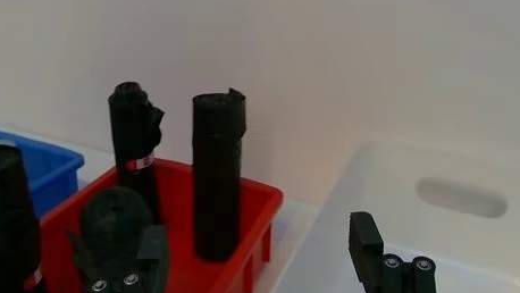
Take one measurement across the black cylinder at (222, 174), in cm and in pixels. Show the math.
True size ≈ 4.2 cm
Endpoints: (193, 174), (240, 174)
Apparent size = 240 - 193 = 47 px
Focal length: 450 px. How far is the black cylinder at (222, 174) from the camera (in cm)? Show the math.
Depth = focal length × true size / apparent size = 450 × 4.2 / 47 = 40.2 cm
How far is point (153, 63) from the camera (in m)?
0.552
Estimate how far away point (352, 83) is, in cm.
46.5
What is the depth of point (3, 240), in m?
0.278
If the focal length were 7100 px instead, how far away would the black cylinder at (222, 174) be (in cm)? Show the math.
Depth = focal length × true size / apparent size = 7100 × 4.2 / 47 = 634.5 cm
